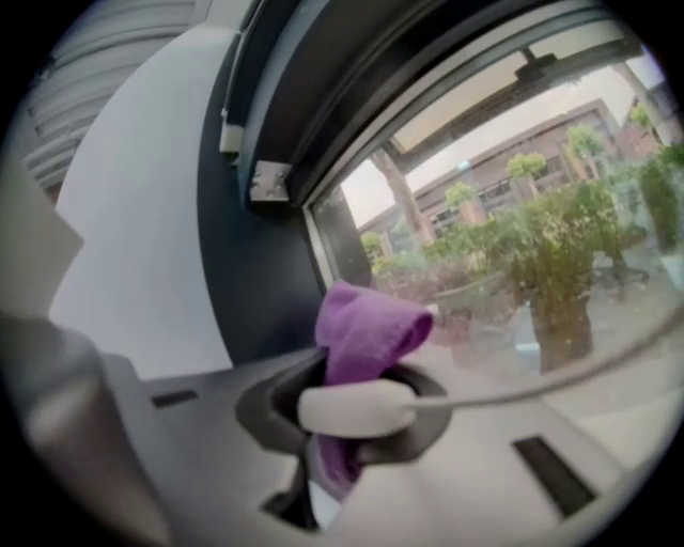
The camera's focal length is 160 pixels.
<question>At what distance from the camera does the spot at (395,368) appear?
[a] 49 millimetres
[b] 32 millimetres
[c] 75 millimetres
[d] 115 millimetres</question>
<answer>c</answer>
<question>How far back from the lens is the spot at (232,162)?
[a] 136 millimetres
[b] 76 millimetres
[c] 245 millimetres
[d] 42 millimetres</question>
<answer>a</answer>
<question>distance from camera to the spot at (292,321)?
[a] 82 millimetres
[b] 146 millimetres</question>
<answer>b</answer>
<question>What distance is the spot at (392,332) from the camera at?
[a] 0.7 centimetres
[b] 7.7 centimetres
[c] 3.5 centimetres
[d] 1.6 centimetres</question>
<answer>b</answer>
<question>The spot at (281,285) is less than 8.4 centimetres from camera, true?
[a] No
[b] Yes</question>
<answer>a</answer>
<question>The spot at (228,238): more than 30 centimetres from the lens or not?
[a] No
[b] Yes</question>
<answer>a</answer>
